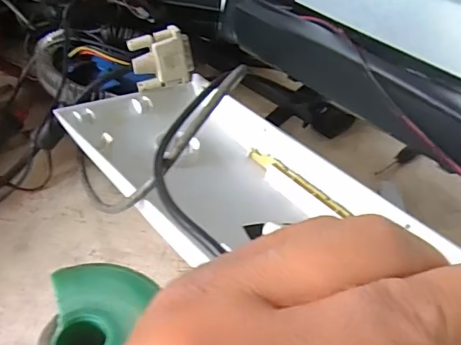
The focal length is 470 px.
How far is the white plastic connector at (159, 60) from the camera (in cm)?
32.0
